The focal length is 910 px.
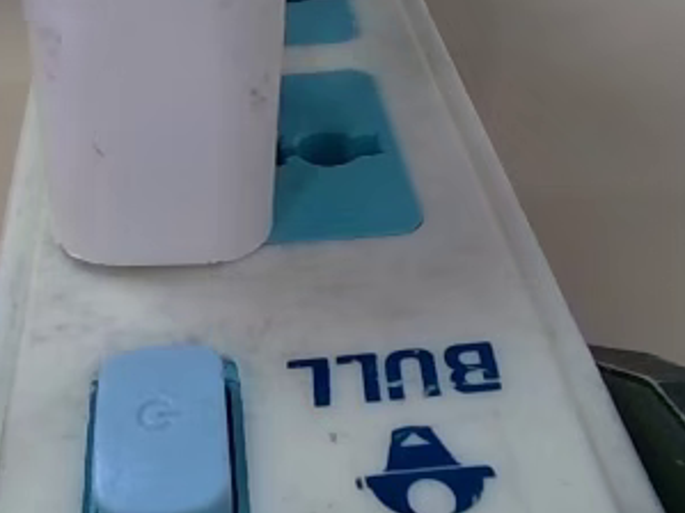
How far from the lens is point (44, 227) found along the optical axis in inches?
3.76

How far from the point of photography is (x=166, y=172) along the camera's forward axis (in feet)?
0.27

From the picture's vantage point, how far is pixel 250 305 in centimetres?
8.7

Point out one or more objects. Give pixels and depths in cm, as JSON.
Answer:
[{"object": "blue switch", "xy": [161, 443], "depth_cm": 7.1}, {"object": "charger", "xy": [138, 1], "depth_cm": 7.6}, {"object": "power strip", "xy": [441, 482], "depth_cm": 7.3}]

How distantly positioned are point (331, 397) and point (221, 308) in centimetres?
1.5

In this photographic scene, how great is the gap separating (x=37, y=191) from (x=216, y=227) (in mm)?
27

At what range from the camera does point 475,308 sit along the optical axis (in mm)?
88

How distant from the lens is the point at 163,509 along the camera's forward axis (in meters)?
0.07

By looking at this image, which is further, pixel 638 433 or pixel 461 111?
pixel 461 111

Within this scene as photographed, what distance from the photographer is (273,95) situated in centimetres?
8.4

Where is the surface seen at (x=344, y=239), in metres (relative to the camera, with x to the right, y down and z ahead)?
(0.000, -0.002, 0.094)

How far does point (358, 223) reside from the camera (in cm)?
9.6

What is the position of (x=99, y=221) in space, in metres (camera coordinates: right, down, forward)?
(-0.024, -0.003, 0.086)

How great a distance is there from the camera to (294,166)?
0.10 m

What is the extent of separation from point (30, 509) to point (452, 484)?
1.32 inches

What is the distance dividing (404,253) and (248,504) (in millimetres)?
33

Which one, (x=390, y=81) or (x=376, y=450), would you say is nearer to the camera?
(x=376, y=450)
